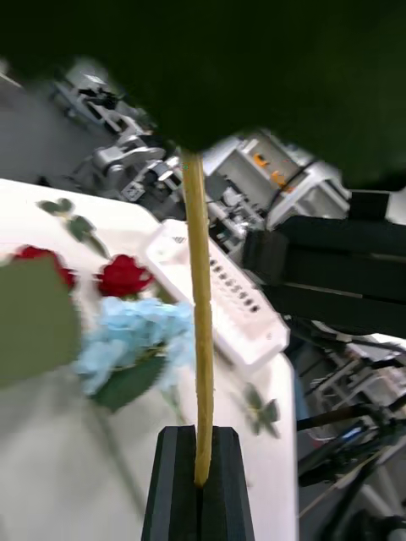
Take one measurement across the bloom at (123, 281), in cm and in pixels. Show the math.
Real span ≈ 6.3 cm
Opposite edges: (107, 265), (135, 293)
Span in pixels = sqrt((135 - 107)^2 + (293 - 265)^2) = 40 px
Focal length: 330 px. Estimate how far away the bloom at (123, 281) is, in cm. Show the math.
Depth = focal length * real span / span in pixels = 330 * 6.3 / 40 = 52.0 cm
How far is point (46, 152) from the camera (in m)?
3.07
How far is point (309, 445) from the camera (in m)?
2.59
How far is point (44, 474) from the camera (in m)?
0.27
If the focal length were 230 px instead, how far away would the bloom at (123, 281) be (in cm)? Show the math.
Depth = focal length * real span / span in pixels = 230 * 6.3 / 40 = 36.2 cm
